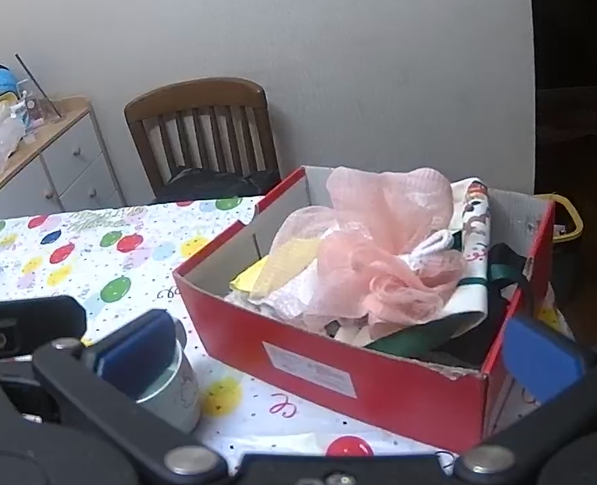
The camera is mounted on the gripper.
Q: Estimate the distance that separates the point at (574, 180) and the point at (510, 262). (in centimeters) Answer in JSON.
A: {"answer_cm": 186.7}
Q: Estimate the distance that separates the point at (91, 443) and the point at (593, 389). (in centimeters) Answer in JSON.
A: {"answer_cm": 8.2}
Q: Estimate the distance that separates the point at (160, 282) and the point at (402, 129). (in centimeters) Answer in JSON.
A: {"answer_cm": 93.4}
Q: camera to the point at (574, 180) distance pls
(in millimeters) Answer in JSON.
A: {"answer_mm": 1911}
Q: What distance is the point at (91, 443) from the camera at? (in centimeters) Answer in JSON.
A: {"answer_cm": 6.4}
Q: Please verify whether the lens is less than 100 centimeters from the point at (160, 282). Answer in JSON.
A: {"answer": true}
